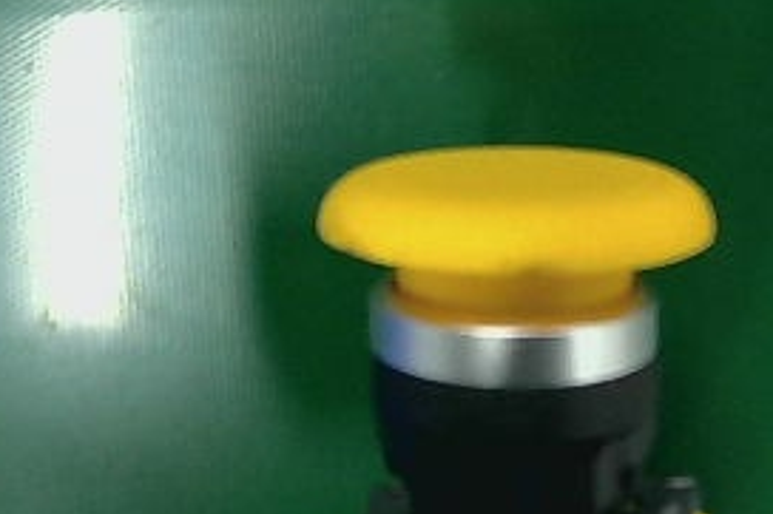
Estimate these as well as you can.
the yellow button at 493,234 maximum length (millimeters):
45
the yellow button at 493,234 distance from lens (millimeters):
138
